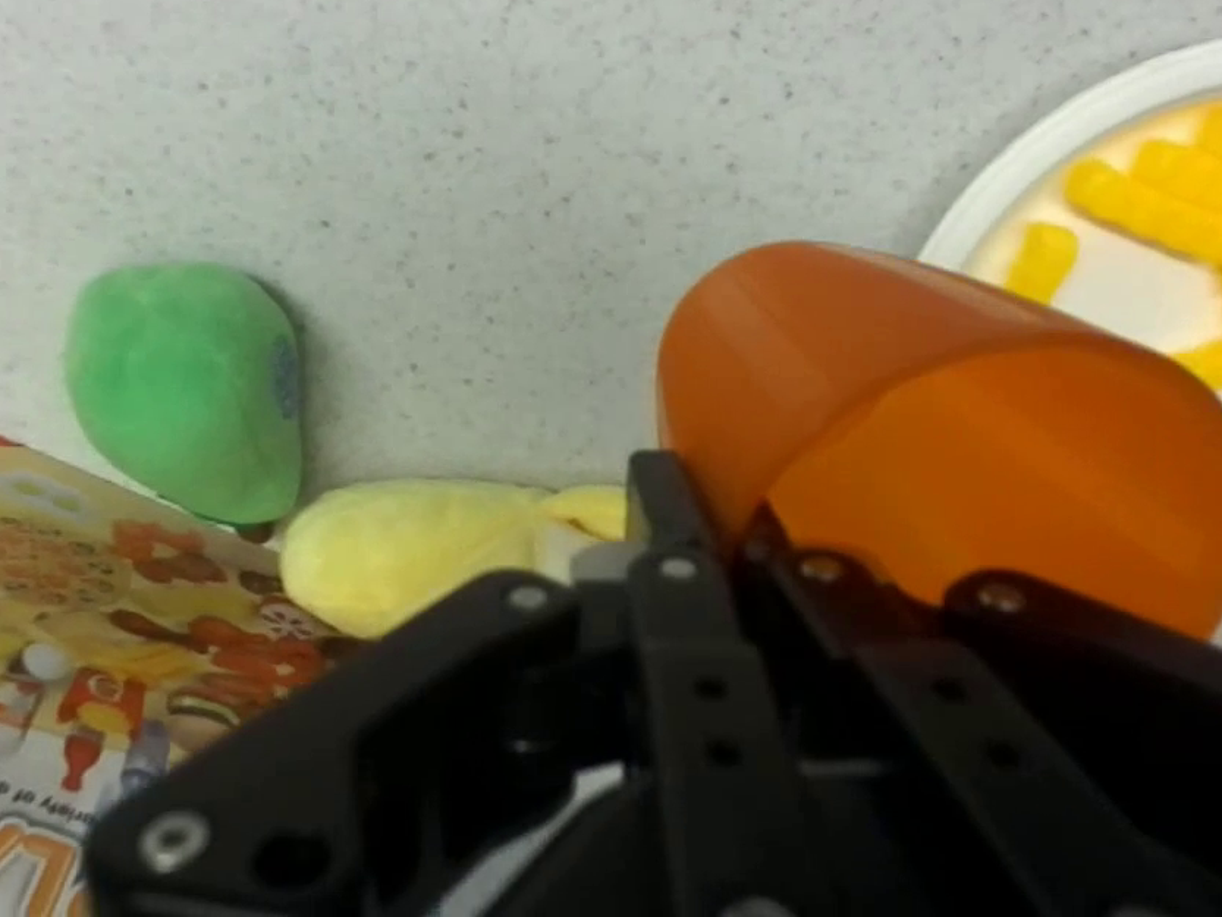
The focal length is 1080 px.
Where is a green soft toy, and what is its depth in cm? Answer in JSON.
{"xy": [178, 346], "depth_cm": 27.6}
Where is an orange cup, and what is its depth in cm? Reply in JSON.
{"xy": [902, 361], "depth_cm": 13.7}
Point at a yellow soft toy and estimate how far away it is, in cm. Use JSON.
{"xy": [393, 540], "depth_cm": 31.8}
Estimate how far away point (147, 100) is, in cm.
29.5
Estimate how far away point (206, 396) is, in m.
0.278
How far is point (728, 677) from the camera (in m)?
0.100
